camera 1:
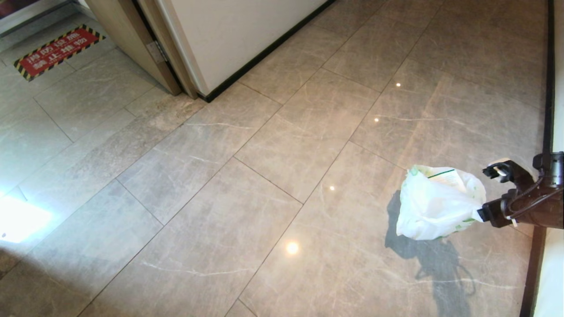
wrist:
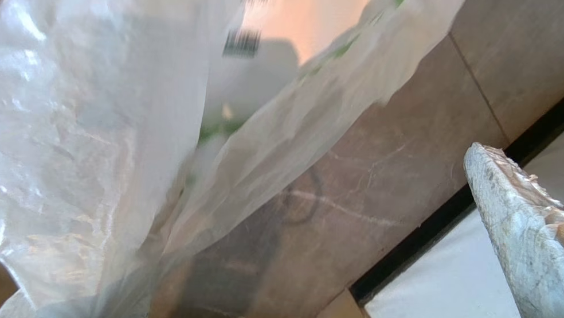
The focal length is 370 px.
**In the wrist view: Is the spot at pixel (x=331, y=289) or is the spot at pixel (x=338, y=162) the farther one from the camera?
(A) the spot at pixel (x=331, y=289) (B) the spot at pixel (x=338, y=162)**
A

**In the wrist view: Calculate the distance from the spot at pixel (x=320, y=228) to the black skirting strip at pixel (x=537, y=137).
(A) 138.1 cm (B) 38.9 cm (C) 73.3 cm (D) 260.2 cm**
B

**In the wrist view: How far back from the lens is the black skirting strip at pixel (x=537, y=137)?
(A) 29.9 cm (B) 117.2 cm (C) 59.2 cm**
C

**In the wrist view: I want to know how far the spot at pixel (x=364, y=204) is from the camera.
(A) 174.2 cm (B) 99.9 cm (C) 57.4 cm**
C

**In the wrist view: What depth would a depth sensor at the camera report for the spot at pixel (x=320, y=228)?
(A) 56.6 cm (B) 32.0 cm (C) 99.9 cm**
A

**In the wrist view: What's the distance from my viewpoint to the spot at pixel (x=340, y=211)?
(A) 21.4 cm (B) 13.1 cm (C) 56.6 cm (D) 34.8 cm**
C

